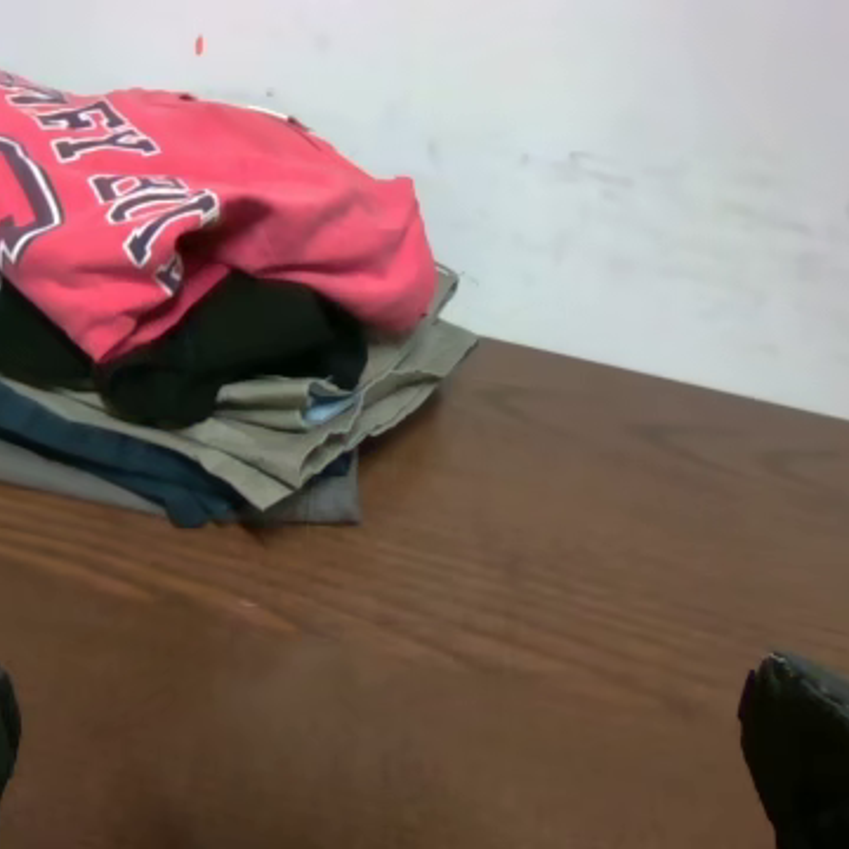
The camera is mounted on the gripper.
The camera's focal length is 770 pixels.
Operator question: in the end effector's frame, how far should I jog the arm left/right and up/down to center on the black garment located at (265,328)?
5.3 cm left, 4.3 cm down.
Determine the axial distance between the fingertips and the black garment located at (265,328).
26.5 cm.
